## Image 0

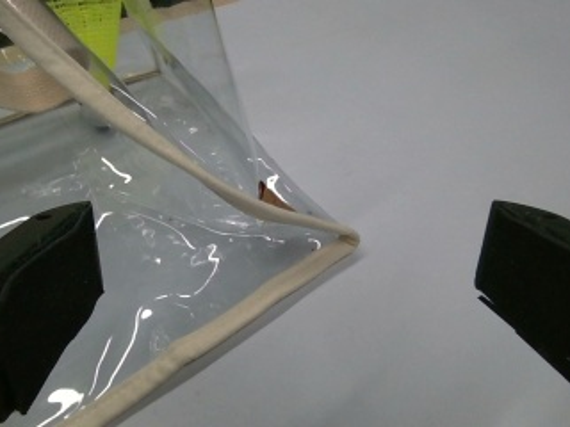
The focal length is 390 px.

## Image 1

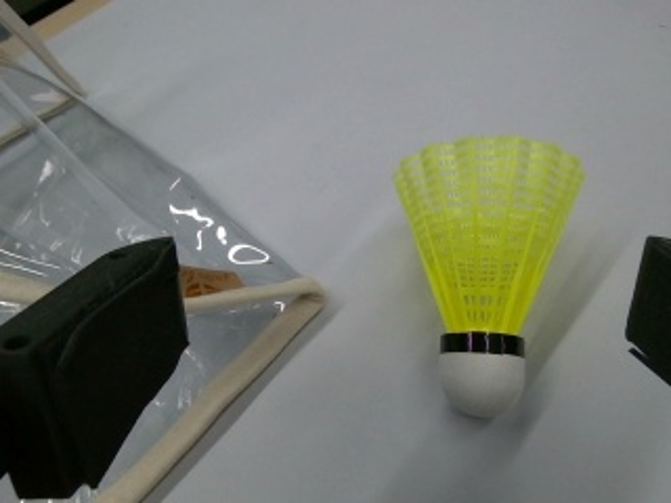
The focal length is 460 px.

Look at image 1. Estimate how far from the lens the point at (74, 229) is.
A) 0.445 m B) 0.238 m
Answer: B
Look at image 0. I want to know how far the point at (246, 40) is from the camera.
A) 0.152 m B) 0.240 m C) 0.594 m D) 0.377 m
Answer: D
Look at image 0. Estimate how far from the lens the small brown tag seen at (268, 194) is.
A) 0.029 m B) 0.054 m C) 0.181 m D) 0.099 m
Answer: C
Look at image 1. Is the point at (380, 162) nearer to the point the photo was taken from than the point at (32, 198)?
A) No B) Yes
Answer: B
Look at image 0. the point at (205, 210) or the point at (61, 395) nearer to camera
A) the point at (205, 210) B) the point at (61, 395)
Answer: B
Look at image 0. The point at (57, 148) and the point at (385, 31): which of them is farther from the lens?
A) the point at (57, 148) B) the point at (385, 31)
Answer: B
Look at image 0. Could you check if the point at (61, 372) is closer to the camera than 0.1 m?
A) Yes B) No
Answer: B
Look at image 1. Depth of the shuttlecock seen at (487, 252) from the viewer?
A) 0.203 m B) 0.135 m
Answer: B
